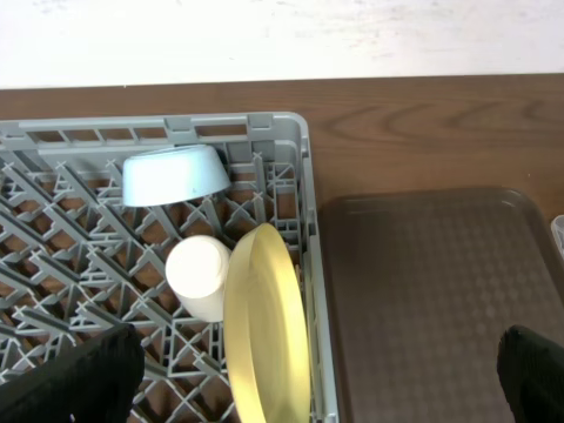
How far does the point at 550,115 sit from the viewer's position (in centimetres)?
58.1

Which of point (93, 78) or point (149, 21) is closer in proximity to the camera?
point (149, 21)

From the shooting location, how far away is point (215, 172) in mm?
427

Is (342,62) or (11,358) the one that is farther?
(342,62)

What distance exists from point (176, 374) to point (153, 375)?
0.077ft

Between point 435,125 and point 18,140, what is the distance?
56.1 cm

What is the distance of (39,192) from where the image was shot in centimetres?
50.5

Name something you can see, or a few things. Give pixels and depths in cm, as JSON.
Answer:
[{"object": "cream cup", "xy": [199, 276], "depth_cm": 34.2}, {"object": "yellow plate", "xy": [267, 317], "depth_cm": 31.7}]

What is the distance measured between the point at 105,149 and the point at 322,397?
0.382 metres

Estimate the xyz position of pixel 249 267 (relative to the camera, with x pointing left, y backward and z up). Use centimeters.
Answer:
(2.2, -26.8, -3.9)

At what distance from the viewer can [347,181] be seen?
1.728 ft

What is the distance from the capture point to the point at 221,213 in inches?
19.78

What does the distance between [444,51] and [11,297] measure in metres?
0.676

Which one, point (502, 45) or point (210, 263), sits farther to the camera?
point (502, 45)

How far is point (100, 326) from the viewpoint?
0.429 metres

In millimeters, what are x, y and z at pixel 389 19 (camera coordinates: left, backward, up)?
(-156, -539, 278)

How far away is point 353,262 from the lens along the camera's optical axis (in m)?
0.464

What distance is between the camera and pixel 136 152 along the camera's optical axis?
19.35 inches
